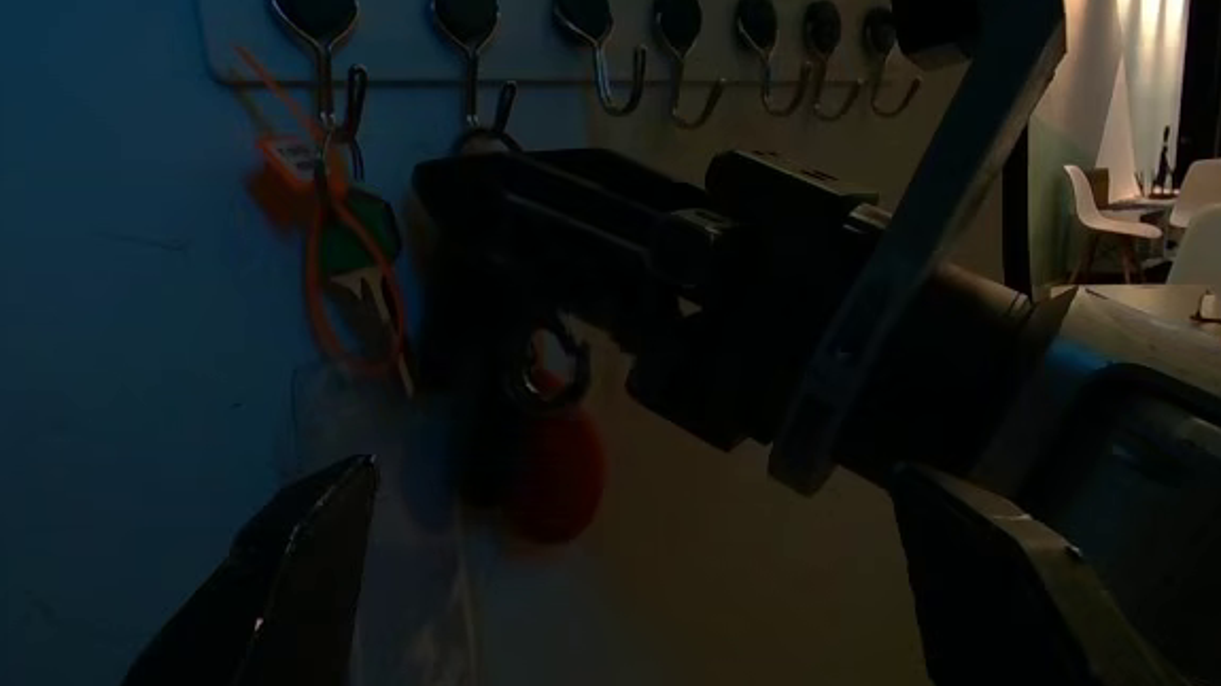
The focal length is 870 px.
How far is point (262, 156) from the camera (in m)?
0.16
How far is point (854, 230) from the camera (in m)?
0.14
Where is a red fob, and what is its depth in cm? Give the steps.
Pixel: (559, 476)
Edges: (538, 541), (582, 410)
Span in pixels = sqrt((582 - 538)^2 + (541 - 410)^2) = 138 px
Actual span: about 3.5 cm
Distance = focal length * actual span / span in pixels = 870 * 3.5 / 138 = 22.1 cm
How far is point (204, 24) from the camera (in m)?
0.15
